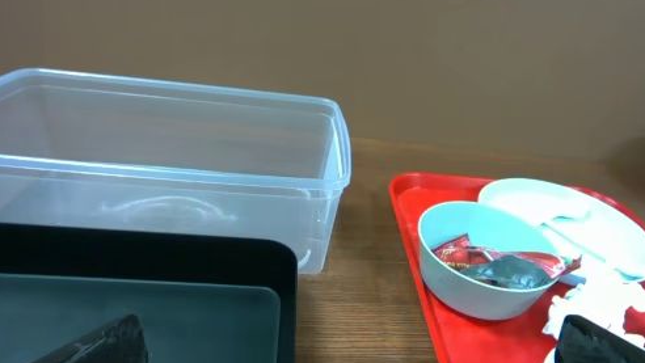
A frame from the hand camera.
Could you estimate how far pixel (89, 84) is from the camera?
About 0.436 m

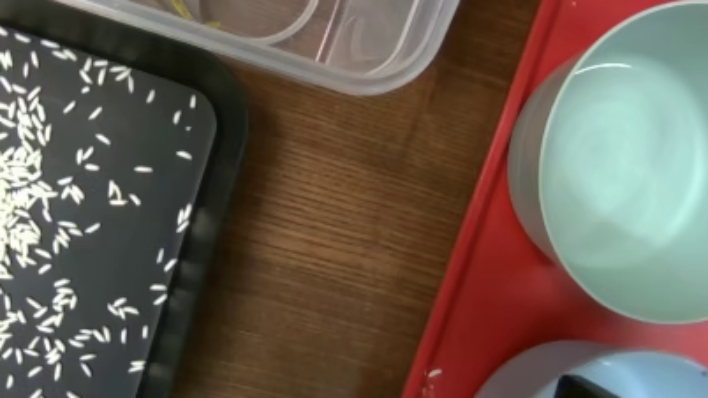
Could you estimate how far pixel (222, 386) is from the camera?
About 0.240 m

